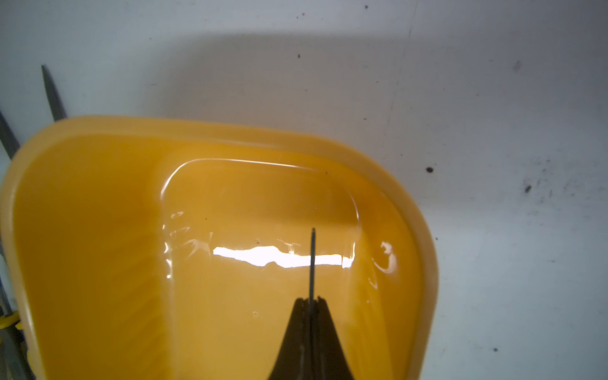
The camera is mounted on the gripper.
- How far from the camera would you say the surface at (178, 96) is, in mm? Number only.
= 129
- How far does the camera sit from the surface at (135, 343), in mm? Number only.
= 134
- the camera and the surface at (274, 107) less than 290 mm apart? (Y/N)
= Y
